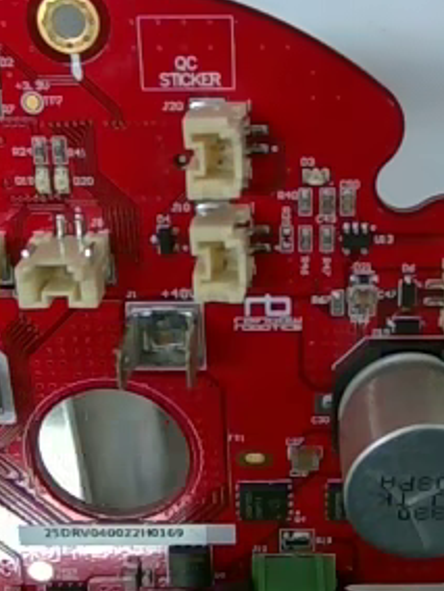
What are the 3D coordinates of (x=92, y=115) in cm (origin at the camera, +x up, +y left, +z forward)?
(1.9, 1.4, 8.8)

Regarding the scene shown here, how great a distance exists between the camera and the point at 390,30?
14.3cm

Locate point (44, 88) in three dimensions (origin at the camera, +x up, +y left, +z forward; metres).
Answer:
(0.022, 0.019, 0.087)

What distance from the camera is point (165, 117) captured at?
8.7 centimetres

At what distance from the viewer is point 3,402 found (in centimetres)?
10.4

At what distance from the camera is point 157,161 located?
89mm

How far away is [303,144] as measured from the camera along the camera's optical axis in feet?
0.287

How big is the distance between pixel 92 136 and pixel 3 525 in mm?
54

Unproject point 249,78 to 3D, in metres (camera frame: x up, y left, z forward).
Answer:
(0.023, -0.003, 0.085)

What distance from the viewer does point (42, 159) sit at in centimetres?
9.0

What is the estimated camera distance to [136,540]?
111 mm

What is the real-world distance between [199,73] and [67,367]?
39 mm

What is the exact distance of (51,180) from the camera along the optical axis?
91 millimetres

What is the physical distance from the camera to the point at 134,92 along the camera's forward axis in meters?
0.086

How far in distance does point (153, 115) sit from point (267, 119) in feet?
0.040
